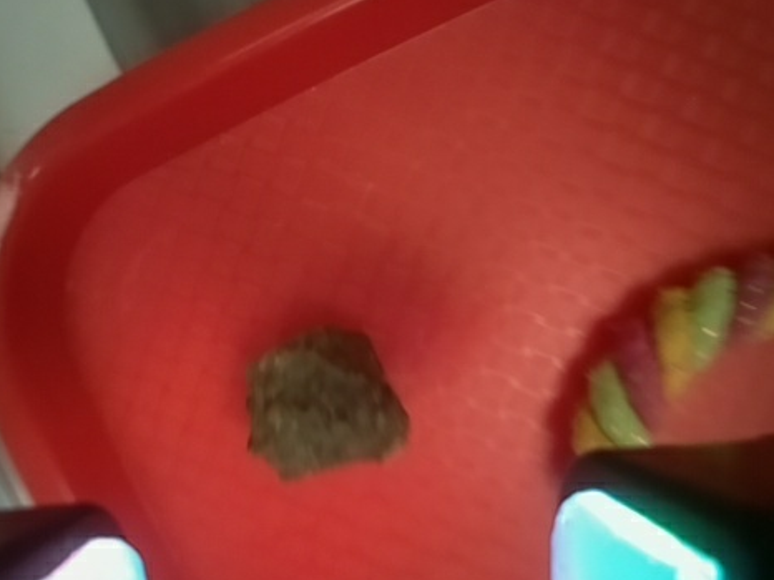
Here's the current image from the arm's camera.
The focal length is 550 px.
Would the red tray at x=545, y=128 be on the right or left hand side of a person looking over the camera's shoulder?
Right.

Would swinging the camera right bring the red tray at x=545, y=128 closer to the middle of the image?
Yes.

